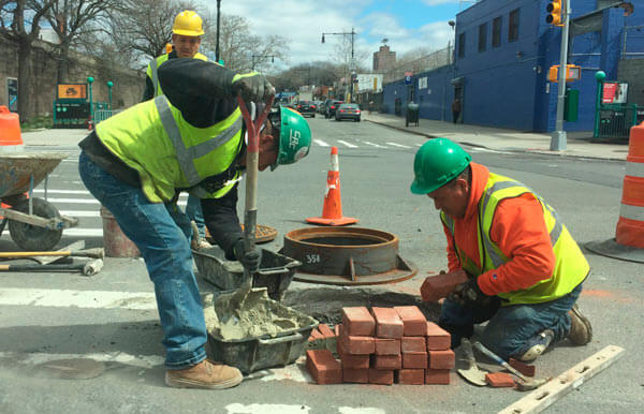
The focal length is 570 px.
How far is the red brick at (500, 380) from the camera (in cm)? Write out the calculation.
Opposite edges: (485, 380), (514, 380)
Actual size ≈ 16.5 cm
Size in the image = 514 − 485 = 29 px
Depth = focal length × actual size ÷ size in the image = 570 × 16.5 ÷ 29 = 324.3 cm
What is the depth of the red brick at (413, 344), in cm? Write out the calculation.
Opposite edges: (400, 345), (426, 344)
Actual size ≈ 14.1 cm
Size in the image = √((426 − 400)² + (345 − 344)²) = 26 px
Depth = focal length × actual size ÷ size in the image = 570 × 14.1 ÷ 26 = 309.1 cm
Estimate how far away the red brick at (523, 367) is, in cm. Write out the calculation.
Opposite edges: (508, 363), (535, 369)
Actual size ≈ 16.3 cm
Size in the image = √((535 − 508)² + (369 − 363)²) = 28 px
Depth = focal length × actual size ÷ size in the image = 570 × 16.3 ÷ 28 = 331.8 cm
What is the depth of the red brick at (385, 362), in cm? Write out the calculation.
Opposite edges: (372, 362), (401, 362)
Actual size ≈ 16.0 cm
Size in the image = 401 − 372 = 29 px
Depth = focal length × actual size ÷ size in the image = 570 × 16.0 ÷ 29 = 314.5 cm
